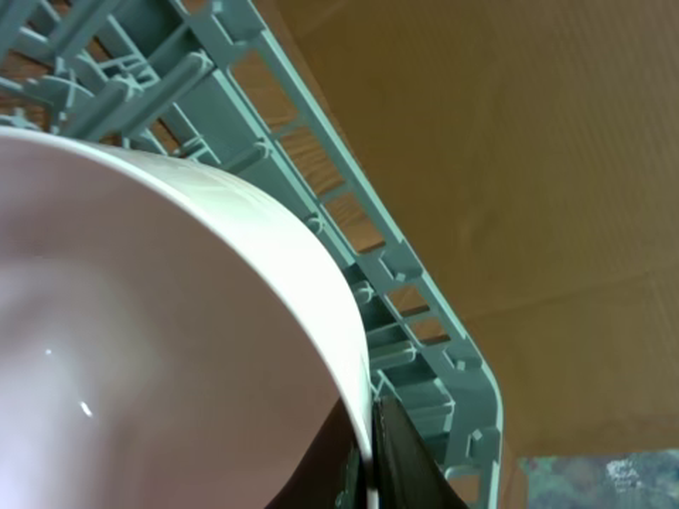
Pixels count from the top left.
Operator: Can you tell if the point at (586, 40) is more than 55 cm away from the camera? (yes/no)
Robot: No
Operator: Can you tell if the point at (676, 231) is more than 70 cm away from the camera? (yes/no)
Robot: No
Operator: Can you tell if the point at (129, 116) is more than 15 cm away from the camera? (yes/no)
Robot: Yes
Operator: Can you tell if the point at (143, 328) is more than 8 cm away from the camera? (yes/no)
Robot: Yes
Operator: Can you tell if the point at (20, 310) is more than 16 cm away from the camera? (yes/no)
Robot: No
